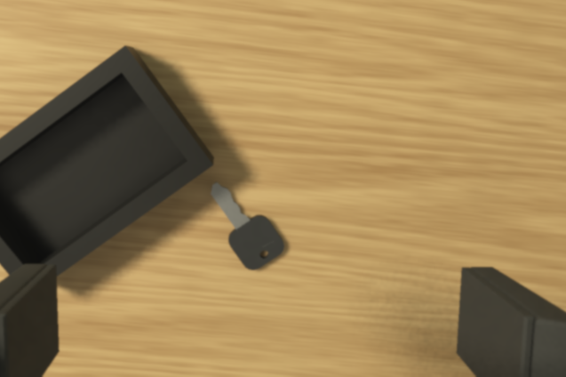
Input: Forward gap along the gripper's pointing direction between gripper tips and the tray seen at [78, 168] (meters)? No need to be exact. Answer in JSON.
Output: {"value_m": 0.13}
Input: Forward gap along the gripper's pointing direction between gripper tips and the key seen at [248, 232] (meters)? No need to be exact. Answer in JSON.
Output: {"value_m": 0.13}
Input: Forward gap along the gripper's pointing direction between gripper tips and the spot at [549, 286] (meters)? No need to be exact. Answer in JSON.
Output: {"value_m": 0.14}
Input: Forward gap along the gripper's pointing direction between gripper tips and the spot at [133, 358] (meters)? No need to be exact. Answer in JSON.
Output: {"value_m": 0.14}
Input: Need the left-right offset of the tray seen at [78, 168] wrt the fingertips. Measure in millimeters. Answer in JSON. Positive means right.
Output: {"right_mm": -76}
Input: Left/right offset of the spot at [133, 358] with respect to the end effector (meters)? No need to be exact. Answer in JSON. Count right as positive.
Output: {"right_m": -0.05}
